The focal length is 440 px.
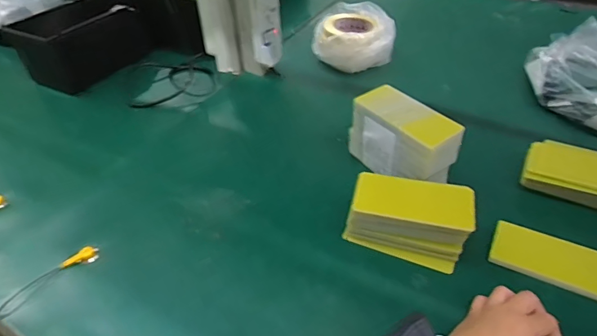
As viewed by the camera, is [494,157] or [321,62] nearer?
[494,157]

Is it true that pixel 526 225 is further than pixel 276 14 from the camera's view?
No

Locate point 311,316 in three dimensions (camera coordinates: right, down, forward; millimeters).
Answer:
(14, 164, 492)

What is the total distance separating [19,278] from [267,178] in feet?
1.087

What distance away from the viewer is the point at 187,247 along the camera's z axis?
58.7 centimetres

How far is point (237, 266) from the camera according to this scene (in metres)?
0.557

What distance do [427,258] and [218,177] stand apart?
0.321 m

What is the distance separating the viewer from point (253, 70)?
0.866 metres

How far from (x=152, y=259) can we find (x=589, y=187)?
0.569m

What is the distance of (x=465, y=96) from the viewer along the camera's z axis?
0.863 meters

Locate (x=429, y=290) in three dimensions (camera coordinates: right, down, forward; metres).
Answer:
(0.150, 0.139, 0.505)

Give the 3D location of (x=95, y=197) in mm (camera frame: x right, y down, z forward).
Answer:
(-304, 44, 664)

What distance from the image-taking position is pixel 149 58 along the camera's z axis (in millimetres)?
950

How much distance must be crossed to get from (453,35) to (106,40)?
75.1cm

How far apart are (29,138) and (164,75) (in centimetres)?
27.1

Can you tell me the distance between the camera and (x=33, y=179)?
2.299 feet

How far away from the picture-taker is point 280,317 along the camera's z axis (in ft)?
1.632

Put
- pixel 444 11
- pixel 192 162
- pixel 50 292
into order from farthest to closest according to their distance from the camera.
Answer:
1. pixel 444 11
2. pixel 192 162
3. pixel 50 292

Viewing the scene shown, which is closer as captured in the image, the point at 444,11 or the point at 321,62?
the point at 321,62

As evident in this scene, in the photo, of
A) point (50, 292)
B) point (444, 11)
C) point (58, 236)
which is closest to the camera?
point (50, 292)

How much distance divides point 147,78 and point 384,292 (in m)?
0.655

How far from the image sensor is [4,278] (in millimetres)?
531

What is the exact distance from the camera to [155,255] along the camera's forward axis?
1.902ft
